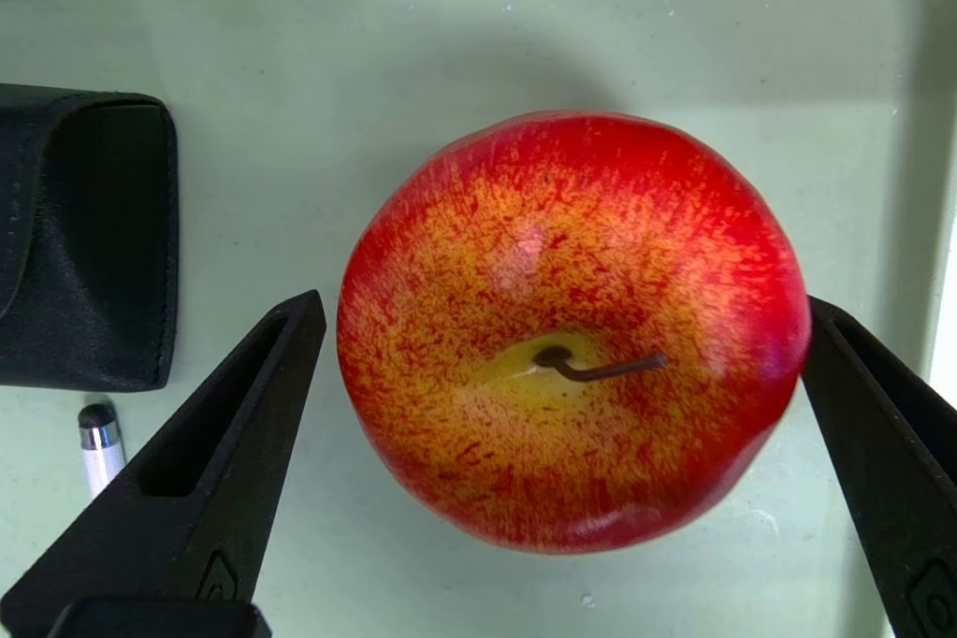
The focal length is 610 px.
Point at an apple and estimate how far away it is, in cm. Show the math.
Pixel: (576, 321)
Edge pixels: (437, 512), (703, 145)
Size in pixels = √((703 − 437)² + (512 − 145)²) = 453 px
Physical size ≈ 6.8 cm
Depth = focal length × physical size ÷ size in pixels = 610 × 6.8 ÷ 453 = 9.2 cm
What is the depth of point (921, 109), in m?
0.136
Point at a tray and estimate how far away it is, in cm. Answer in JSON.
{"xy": [319, 92], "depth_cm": 14.1}
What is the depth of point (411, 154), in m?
0.144
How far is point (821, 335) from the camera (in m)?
0.105
